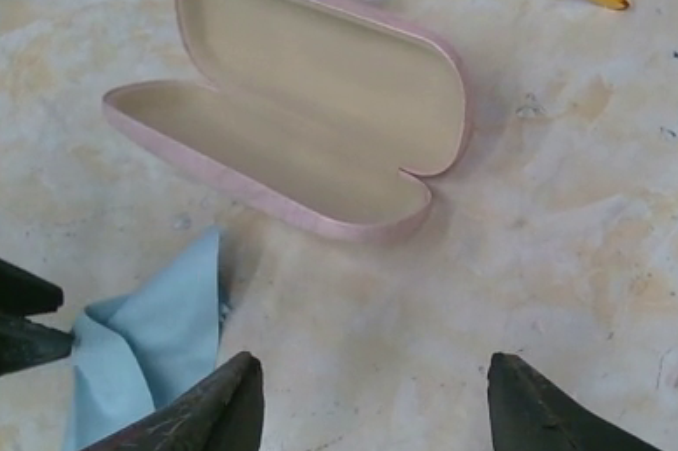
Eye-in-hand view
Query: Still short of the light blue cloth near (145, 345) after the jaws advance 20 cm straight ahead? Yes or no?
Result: no
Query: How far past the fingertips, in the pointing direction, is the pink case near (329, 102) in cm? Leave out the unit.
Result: 18.5
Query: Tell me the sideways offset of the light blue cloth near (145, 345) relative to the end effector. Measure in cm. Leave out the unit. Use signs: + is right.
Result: -11.1
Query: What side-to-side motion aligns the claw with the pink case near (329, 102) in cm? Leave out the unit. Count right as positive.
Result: -2.7
